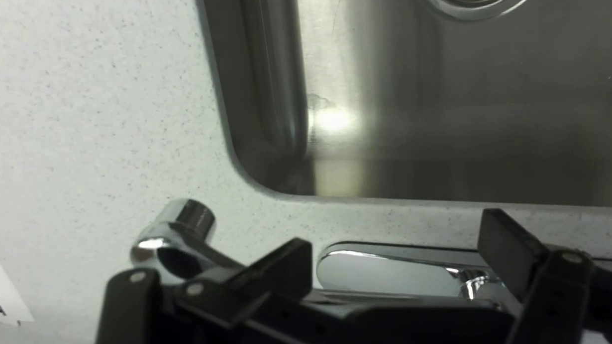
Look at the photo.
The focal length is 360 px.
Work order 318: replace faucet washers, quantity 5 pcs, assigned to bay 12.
depth from camera for the point at (x=294, y=312) Answer: 87mm
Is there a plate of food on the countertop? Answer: No, there isn't.
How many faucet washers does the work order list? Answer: 5 pcs
How far away from the viewer does the base plate near (x=387, y=272) sit? Answer: 278mm
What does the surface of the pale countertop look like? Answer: It is off-white with fine speckles scattered across it.
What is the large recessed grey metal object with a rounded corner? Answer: It is a stainless steel sink basin.
